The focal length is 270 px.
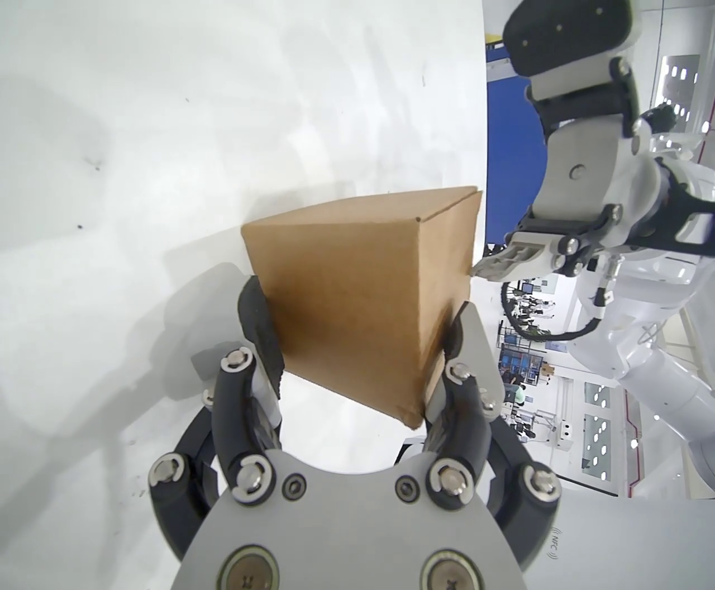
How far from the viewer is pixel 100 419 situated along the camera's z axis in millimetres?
84

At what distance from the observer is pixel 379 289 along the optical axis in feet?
0.28

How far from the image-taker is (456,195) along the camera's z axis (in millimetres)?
108

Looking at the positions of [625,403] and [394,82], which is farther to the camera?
[625,403]

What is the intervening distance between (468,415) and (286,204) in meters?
0.12

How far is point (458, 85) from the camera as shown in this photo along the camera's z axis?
31.9 centimetres

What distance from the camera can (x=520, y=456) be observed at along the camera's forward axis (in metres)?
0.07

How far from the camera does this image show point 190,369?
0.11 m

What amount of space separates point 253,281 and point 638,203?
0.728 ft

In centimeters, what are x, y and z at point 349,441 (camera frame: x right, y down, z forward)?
(0.1, 11.9, 22.7)

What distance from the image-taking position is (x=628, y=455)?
459.0 cm

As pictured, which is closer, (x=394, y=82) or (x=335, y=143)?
(x=335, y=143)

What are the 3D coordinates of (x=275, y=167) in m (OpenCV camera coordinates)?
(-0.035, -0.064, 0.126)

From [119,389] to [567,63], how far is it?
0.24 metres

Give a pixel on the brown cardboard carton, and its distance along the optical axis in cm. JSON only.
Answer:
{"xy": [345, 302], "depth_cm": 9.6}

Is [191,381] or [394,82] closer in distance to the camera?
[191,381]

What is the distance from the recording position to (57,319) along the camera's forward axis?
7.3 centimetres

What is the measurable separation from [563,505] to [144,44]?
610 mm
